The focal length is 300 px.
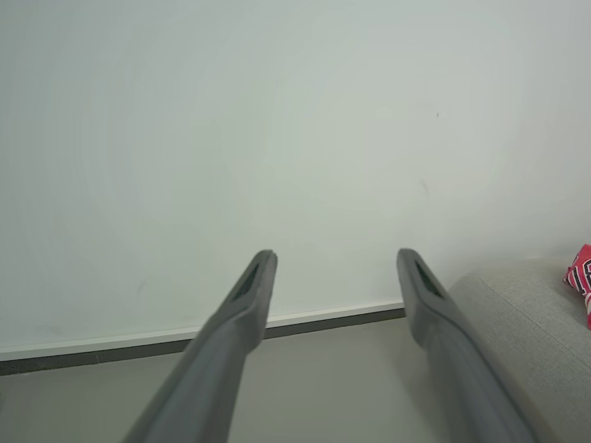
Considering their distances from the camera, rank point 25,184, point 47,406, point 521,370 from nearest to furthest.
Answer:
point 521,370
point 25,184
point 47,406

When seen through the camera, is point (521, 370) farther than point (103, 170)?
No

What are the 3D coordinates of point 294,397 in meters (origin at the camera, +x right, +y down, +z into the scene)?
(-0.001, 0.391, 0.648)

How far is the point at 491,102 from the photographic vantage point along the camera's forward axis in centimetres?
65.8

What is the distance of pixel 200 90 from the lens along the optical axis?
0.518m

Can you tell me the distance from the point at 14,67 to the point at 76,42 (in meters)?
0.092

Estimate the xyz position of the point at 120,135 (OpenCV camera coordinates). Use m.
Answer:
(-0.279, -0.139, 0.518)

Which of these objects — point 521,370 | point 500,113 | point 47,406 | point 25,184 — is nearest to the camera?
point 521,370

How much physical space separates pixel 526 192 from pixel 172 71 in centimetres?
94.6

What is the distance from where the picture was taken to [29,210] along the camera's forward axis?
0.530 metres

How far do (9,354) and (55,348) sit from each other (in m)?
0.079

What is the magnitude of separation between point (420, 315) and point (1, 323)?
2.642 ft

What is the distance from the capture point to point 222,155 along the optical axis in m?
0.569

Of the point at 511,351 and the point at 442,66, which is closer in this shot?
the point at 511,351

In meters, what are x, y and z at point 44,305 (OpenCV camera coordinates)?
(-0.479, 0.161, 0.603)

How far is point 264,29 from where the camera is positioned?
1.648 feet

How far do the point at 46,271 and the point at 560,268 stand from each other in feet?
3.259

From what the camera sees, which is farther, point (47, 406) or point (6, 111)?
point (47, 406)

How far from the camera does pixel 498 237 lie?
0.867 m

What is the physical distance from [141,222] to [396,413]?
26.01 inches

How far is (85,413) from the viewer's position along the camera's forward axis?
0.584 meters

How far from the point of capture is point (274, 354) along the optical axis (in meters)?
0.750

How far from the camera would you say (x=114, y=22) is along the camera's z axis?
1.495 ft
